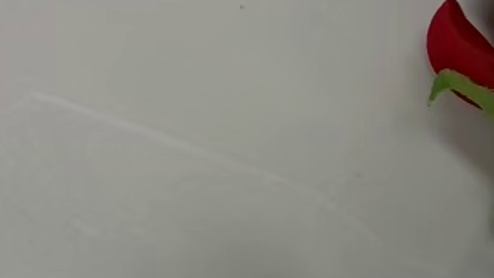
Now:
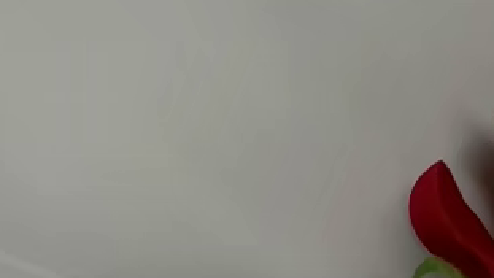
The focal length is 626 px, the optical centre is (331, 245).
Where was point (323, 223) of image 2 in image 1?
[354, 68]
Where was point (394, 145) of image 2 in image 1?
out of view
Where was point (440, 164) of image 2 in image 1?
out of view
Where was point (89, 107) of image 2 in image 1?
out of view
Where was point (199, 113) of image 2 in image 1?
out of view
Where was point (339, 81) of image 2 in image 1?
out of view
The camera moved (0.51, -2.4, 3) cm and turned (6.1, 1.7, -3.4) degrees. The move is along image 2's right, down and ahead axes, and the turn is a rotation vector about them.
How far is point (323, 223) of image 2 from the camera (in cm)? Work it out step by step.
In image 1: (354, 68)
Lens distortion: small
Corrected for the turn = (354, 68) rotated by (-6.1, -1.7, 3.4) degrees = (343, 139)
Shift in y = 139 - 223 = -84 px
Pixels from centre = 139 - 245 = -106 px
Depth = (focal length × move down - pixels from centre × move ahead) / shift = (626 × (-2.4) - (-106) × 3) / (-84) = (-1502.4 - (-318)) / (-84) = -1184.4 / (-84) = 14.1 cm
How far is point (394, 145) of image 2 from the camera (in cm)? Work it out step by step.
In image 1: out of view, so can't triangulate
Depth by eye ≈ 13.7 cm
